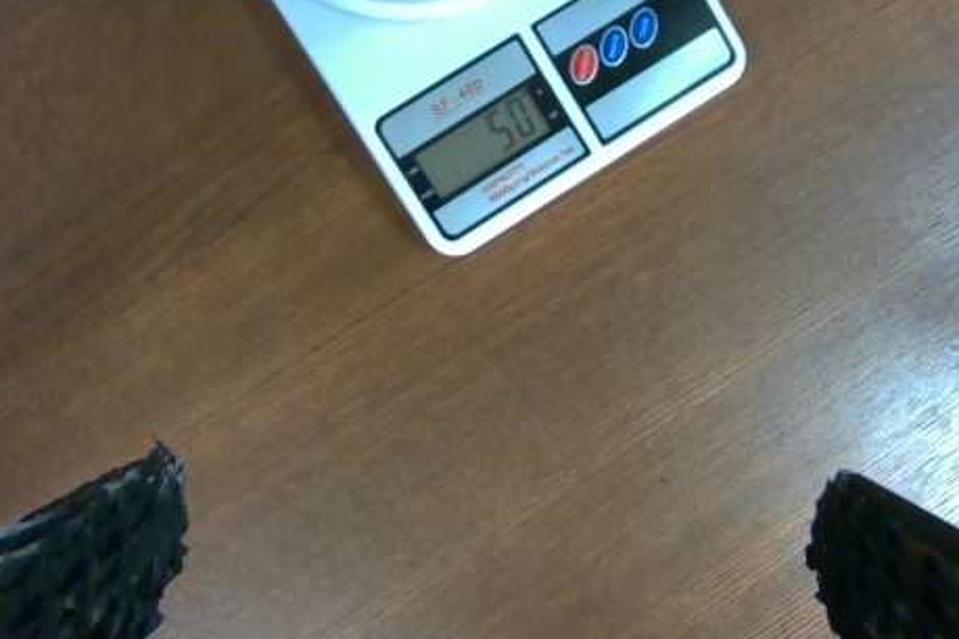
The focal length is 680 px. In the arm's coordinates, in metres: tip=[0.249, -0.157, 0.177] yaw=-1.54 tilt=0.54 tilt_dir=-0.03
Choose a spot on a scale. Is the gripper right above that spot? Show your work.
Scale: at (506, 82)
Where the gripper would land: (492, 383)
Offset right in the picture ~ 0.005 m
Offset up in the picture ~ 0.120 m
Picture right, in the arm's axes = (cos(yaw), sin(yaw)) = (cos(-1.54), sin(-1.54)) = (0.031, -1.000)
Picture up, in the arm's axes = (-sin(yaw), cos(yaw)) = (1.000, 0.031)
Move = offset right * picture right + offset up * picture up = 0.005 * (0.031, -1.000) + 0.120 * (1.000, 0.031) = (0.120, -0.001) m
Goal = tip + move = (0.249, -0.157) + (0.120, -0.001) = (0.369, -0.158) m
Distance to move = sqrt(0.120**2 + (-0.001)**2) = 0.120 m
Lined up (within 0.02 m)? 0.120 >= 0.02, so no
